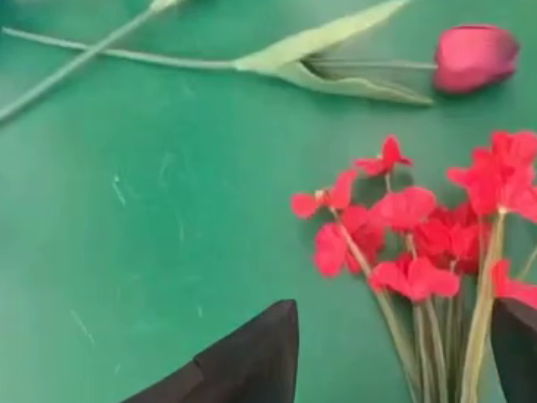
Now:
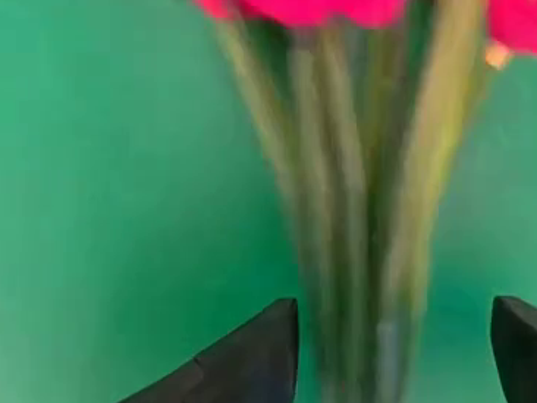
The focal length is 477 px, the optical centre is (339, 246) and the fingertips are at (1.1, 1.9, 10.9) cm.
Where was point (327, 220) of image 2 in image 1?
[429, 384]
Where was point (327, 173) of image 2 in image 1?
[428, 361]
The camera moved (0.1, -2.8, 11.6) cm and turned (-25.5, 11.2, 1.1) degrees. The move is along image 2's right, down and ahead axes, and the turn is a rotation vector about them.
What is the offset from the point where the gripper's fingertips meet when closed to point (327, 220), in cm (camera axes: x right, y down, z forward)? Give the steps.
Same point in image 1: (429, 384)
Lens distortion: too large to triangulate
Depth ~ 10.1 cm
Right of the camera = (x - centre x) * depth / focal length = (327 - 339) * 10.1 / 477 = -0.3 cm
Down from the camera = (y - centre y) * depth / focal length = (220 - 246) * 10.1 / 477 = -0.6 cm
Offset = (right, down, depth) - fingertips = (-0.3, -0.6, 10.1) - (1.1, 1.9, 10.9) = (-1.4, -2.5, -0.8) cm
If I closed now, would that point be between the fingertips? no
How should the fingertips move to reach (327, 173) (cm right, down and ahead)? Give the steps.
Same point in image 1: (428, 361)
Lens distortion: small, but the shift is too small to rely on once the turn is undone
Depth ~ 10.0 cm
Right of the camera = (x - centre x) * depth / focal length = (327 - 339) * 10.0 / 477 = -0.3 cm
Down from the camera = (y - centre y) * depth / focal length = (173 - 246) * 10.0 / 477 = -1.5 cm
Offset = (right, down, depth) - fingertips = (-0.3, -1.5, 10.0) - (1.1, 1.9, 10.9) = (-1.4, -3.4, -0.9) cm
If I closed now, would that point be between the fingertips? no
